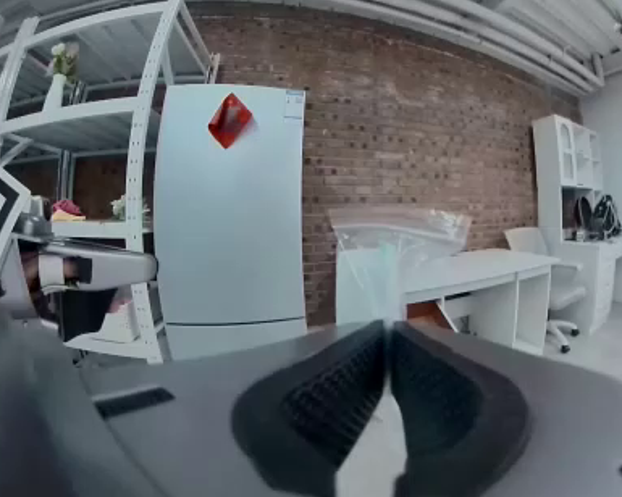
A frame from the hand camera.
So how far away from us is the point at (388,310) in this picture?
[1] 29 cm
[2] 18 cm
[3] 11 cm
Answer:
3
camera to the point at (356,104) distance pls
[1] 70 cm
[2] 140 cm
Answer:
2
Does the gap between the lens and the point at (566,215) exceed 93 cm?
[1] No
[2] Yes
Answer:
2
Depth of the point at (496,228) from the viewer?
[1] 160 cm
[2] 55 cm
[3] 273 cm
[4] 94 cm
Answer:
1
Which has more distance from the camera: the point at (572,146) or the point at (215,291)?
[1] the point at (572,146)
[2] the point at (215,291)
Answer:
1
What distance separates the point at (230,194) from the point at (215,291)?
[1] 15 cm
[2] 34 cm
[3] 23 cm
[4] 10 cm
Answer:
2
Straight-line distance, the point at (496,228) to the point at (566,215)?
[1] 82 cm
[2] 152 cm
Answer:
1
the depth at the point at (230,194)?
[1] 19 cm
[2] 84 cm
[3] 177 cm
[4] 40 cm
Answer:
2
